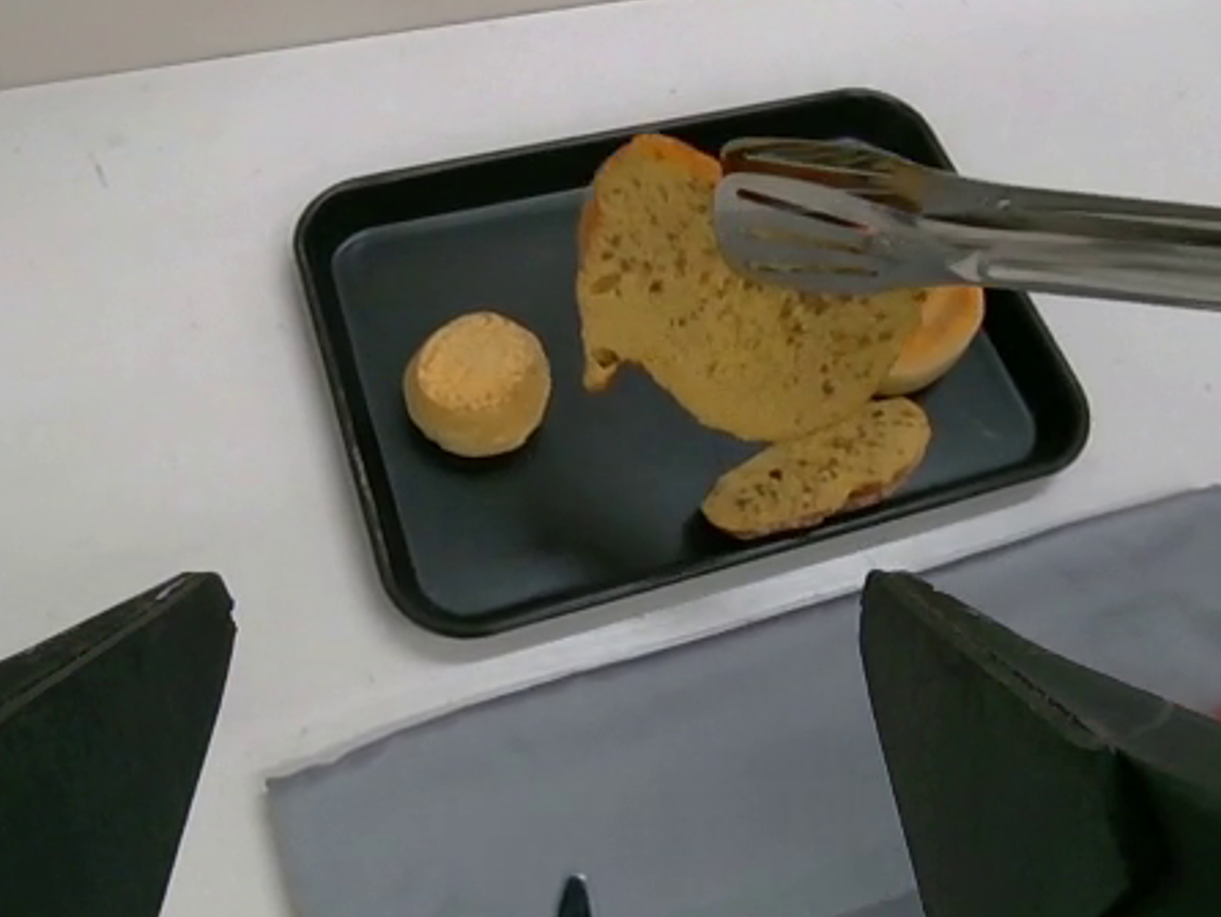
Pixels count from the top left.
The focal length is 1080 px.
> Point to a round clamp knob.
round clamp knob not visible
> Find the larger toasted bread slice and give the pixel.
[724, 327]
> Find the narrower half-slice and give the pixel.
[814, 466]
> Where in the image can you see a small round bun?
[480, 384]
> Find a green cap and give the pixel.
not in frame
